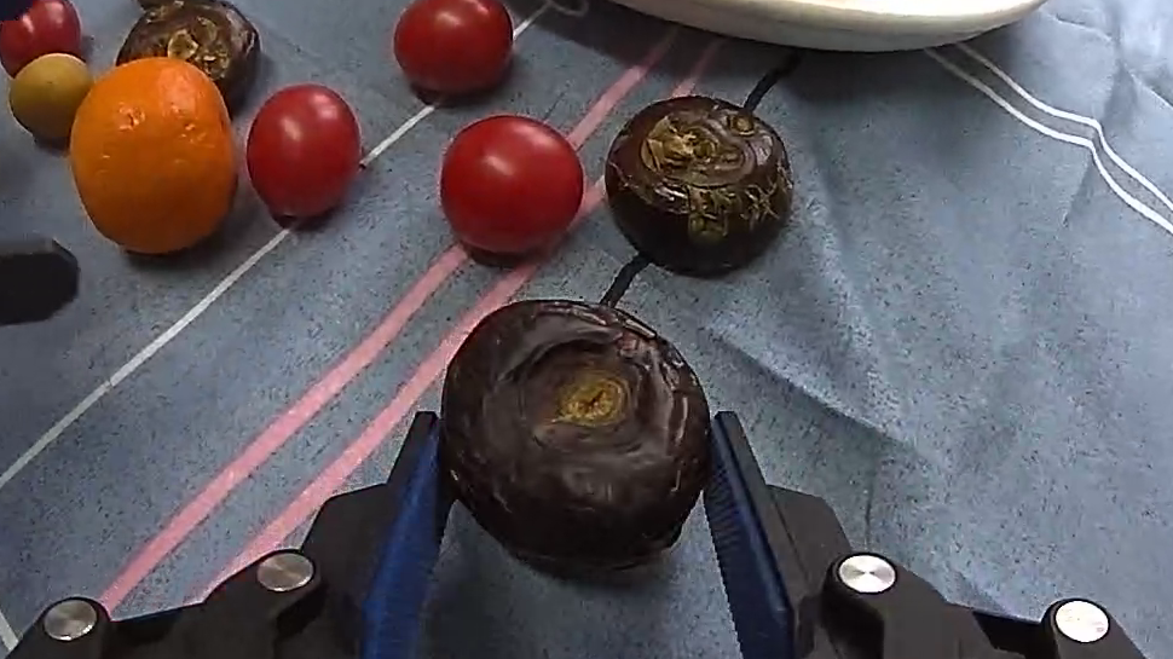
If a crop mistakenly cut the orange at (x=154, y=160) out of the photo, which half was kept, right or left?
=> right
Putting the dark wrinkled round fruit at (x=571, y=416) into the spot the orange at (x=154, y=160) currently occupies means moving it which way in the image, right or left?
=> left
